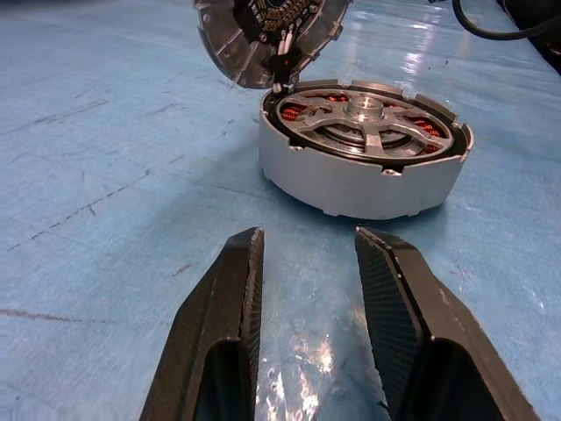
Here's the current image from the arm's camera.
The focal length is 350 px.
Prompt: How distant is the spot at pixel (542, 338) from the spoked rotor located at (363, 122)?
Response: Approx. 10.1cm.

Prompt: Is it the case that the spoked rotor located at (363, 122) lies farther from the camera than the spot at pixel (131, 98)? True or false?
Response: False.

Prompt: Distance of the spot at pixel (131, 98) relative to the spot at pixel (503, 104)?
Response: Approx. 28.2cm.

